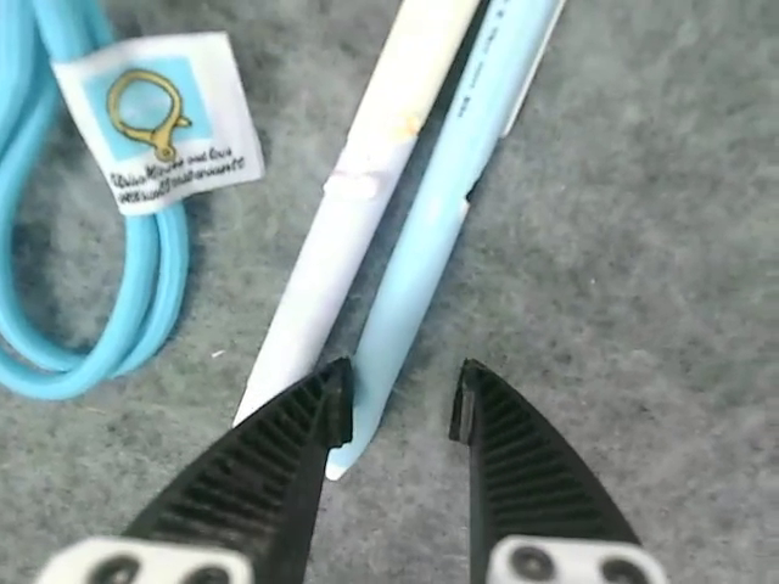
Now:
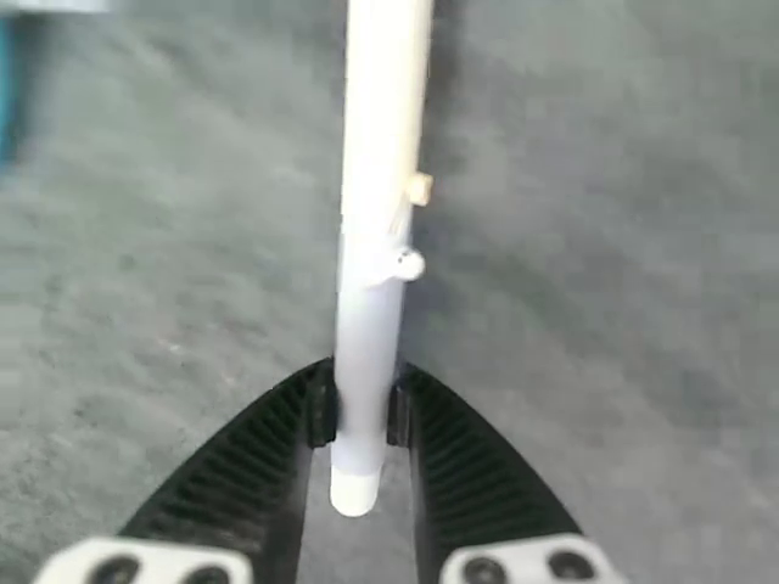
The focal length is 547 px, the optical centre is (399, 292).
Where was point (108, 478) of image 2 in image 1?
[134, 504]
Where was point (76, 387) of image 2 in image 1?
[110, 402]
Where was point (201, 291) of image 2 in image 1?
[246, 295]
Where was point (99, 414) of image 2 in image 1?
[131, 431]
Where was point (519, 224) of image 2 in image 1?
[552, 219]
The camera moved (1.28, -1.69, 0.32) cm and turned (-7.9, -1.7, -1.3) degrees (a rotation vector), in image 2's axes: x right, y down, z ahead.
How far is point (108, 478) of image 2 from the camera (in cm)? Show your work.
Match in image 1: (134, 504)
Lens distortion: small
Without the rotation = (134, 504) rotated by (7.9, 1.7, 1.3) degrees = (160, 413)
Shift in y = 413 - 478 = -65 px
Pixels from centre = 413 - 292 = 121 px
Depth = (focal length × move down - pixels from centre × move ahead) / shift = (547 × (-1.69) - 121 × 0.32) / (-65) = (-924.43 - 38.72) / (-65) = -963.15 / (-65) = 14.8 cm
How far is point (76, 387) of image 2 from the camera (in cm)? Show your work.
Match in image 1: (110, 402)
Lens distortion: small
Without the rotation = (110, 402) rotated by (7.9, 1.7, 1.3) degrees = (134, 318)
Shift in y = 318 - 387 = -69 px
Pixels from centre = 318 - 292 = 26 px
Depth = (focal length × move down - pixels from centre × move ahead) / shift = (547 × (-1.69) - 26 × 0.32) / (-69) = (-924.43 - 8.32) / (-69) = -932.75 / (-69) = 13.5 cm
